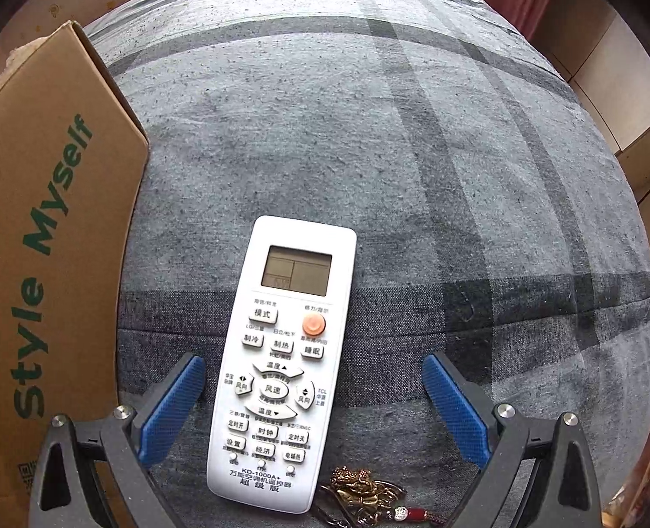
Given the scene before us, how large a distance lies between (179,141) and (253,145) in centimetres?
5.2

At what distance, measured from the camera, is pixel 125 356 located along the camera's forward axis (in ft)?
0.33

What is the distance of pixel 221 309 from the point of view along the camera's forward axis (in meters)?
0.11

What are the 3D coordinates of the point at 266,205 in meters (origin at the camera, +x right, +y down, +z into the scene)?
(-0.029, -0.029, 0.128)

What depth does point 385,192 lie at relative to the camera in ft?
0.43

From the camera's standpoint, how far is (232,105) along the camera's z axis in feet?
0.49

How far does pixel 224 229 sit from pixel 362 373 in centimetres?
9.3

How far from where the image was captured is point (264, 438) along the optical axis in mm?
86

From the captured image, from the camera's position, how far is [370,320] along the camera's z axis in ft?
0.37

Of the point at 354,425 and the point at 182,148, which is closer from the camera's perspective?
the point at 354,425

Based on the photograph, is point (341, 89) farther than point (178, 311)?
Yes

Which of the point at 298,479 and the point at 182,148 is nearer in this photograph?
the point at 298,479

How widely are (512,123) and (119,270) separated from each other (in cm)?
29.9

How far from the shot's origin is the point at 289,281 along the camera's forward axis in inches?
4.29

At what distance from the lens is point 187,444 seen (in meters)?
0.09

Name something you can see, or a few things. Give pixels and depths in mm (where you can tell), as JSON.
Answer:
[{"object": "gold keychain", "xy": [364, 491], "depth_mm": 90}, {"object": "white remote", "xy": [284, 363], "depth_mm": 97}, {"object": "grey checked bed cover", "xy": [429, 172], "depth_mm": 137}, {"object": "cardboard box", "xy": [48, 237]}]

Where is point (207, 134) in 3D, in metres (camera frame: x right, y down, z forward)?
(-0.073, -0.083, 0.142)

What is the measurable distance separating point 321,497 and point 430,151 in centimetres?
19.5
